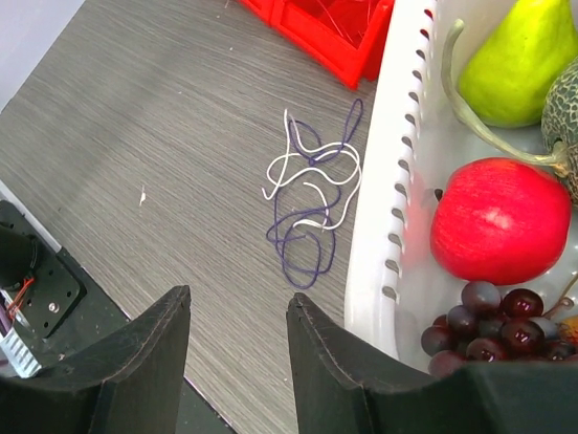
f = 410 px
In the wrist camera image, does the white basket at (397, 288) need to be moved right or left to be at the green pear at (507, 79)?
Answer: right
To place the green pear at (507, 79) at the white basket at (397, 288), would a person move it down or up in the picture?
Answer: down
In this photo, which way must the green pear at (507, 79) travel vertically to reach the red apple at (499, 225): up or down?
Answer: down
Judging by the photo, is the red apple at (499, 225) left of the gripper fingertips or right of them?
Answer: right
